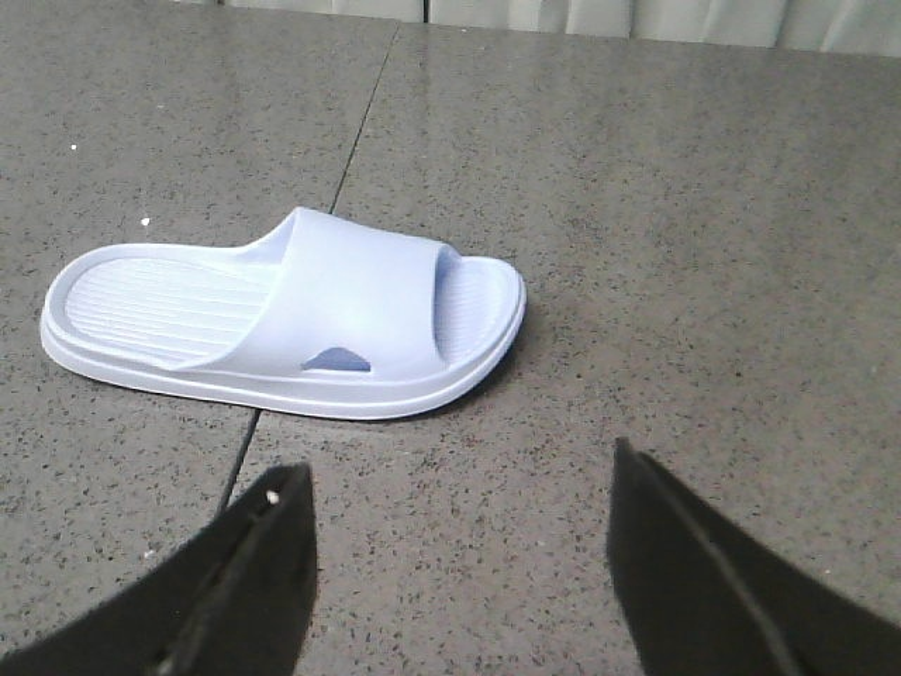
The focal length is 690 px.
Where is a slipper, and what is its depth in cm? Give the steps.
Position in the image: (332, 317)
Endpoints: (59, 274), (511, 343)
Size in pixels = √((511 − 59)² + (343 − 274)²) = 457 px
Actual size ≈ 22.9 cm
Distance from the camera = focal length × actual size / size in pixels = 690 × 22.9 / 457 = 34.6 cm
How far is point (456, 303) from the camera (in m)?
0.360
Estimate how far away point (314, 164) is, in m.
0.485
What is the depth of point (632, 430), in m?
0.332
